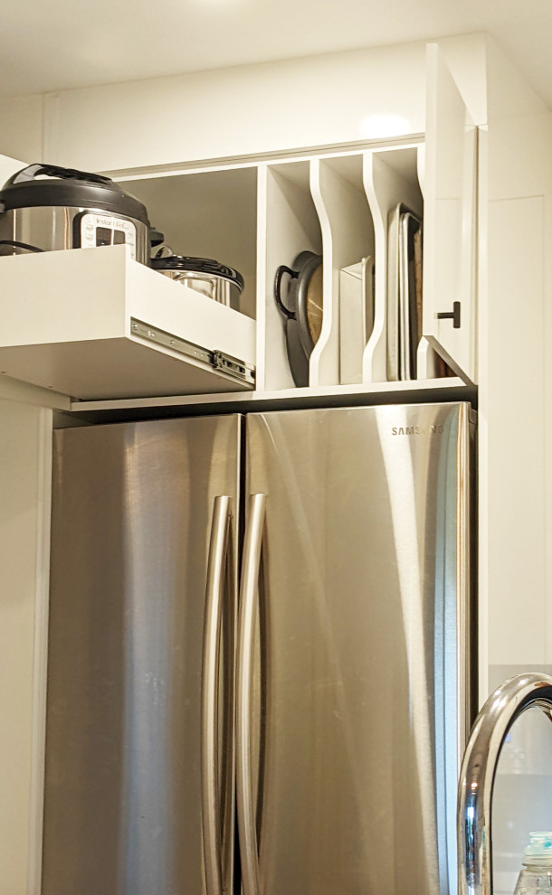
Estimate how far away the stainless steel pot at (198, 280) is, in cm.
398.4
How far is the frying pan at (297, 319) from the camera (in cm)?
411.1
